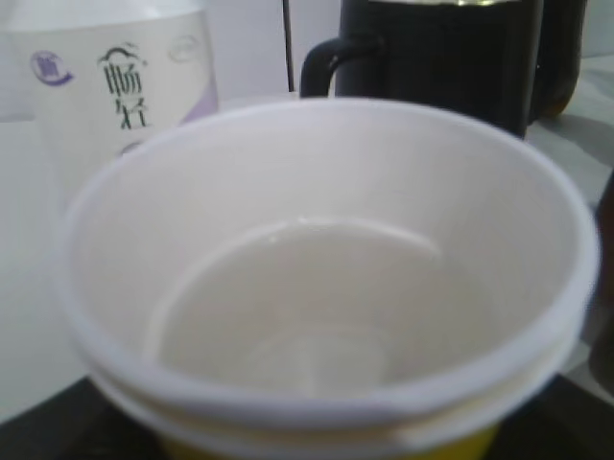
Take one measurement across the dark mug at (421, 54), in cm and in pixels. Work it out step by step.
Real size ≈ 8.6 cm
Edge pixels: (324, 42), (534, 68)
Size in the image = sqrt((534 - 324)^2 + (68 - 42)^2) = 212 px
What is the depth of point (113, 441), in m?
0.069
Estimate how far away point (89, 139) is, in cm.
14.1
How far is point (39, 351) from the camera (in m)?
0.151
